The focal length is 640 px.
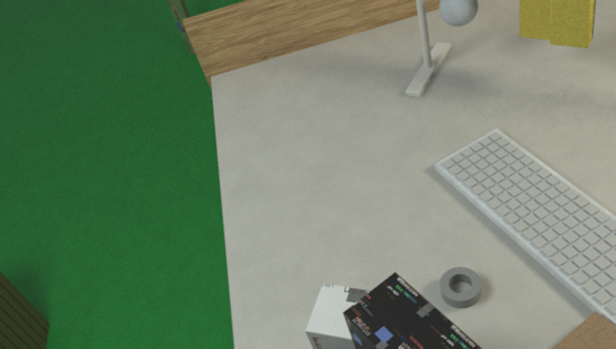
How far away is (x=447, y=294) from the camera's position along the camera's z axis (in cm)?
87.7

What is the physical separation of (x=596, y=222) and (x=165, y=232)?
1.68 meters

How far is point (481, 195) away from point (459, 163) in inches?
3.10

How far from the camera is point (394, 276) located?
586 mm

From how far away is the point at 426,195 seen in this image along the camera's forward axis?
103.7 cm

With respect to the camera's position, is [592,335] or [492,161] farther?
[492,161]

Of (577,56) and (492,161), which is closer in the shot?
(492,161)

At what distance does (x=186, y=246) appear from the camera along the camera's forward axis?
223.9cm

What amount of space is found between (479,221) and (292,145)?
387 millimetres

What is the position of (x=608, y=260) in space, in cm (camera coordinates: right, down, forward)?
(40.1, 11.5, 85.8)

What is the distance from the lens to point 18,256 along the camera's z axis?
2404 millimetres

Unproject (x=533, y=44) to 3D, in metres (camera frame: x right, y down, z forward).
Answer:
(0.435, -0.250, 1.242)

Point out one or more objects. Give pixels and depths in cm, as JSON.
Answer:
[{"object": "keyboard", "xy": [540, 215], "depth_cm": 93.5}]

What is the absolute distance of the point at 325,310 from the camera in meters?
0.72

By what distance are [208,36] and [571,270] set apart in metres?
0.86

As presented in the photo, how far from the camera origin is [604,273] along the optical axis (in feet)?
2.79

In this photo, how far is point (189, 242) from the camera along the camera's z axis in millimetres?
2248

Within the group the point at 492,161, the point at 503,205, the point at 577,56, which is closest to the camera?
the point at 503,205
